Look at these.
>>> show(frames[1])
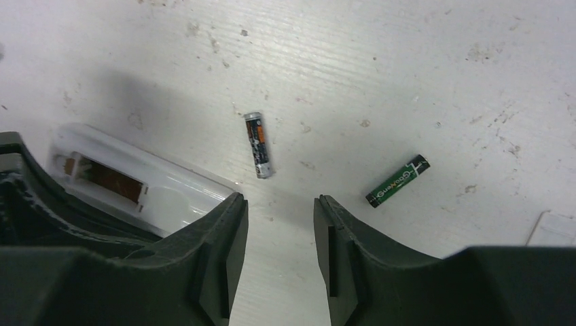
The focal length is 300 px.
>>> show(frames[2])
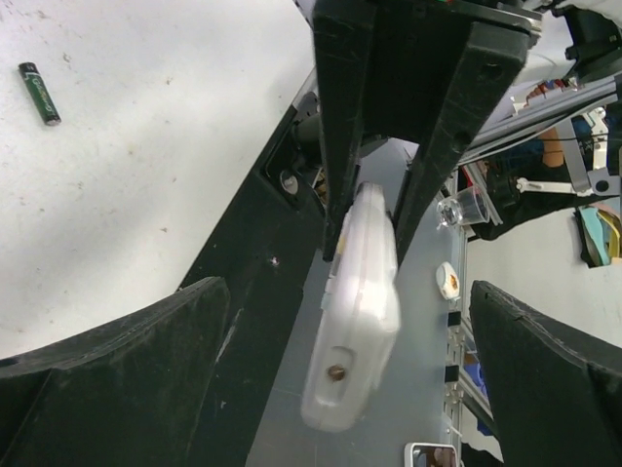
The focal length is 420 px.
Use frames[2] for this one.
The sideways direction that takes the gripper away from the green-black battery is right.
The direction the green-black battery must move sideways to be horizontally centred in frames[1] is left.
